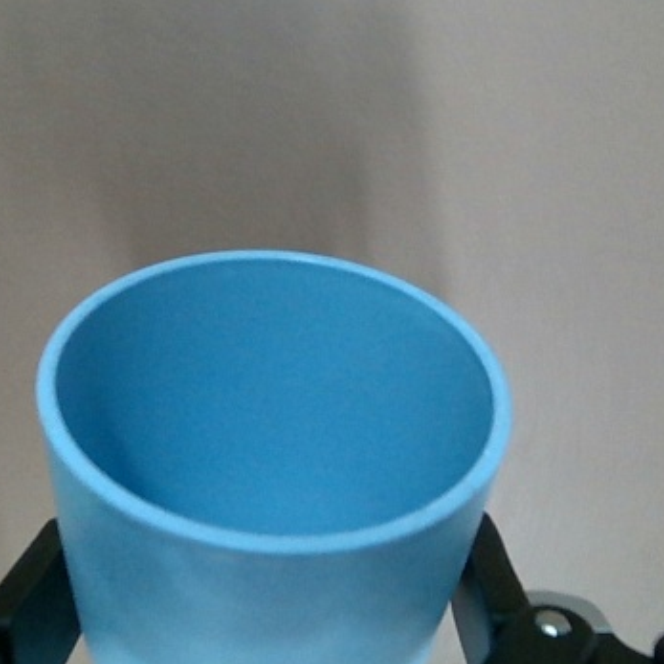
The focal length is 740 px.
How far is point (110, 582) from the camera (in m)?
0.108
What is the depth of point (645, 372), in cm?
25.4
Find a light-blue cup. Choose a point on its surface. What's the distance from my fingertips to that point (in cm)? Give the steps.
Where the fingertips would meet: pixel (269, 544), depth ≈ 16.4 cm
Light-blue cup: pixel (278, 425), depth ≈ 16.5 cm
Ahead = object depth − fingertip depth = 16.5 − 16.4 = 0.1 cm
Right of the fingertips ≈ 0.2 cm
Down from the fingertips ≈ -2.6 cm
Total distance = √(ahead² + right² + down²) = √(0.1² + 0.2² + (-2.6)²) = 2.6 cm
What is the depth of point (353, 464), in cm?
16.2
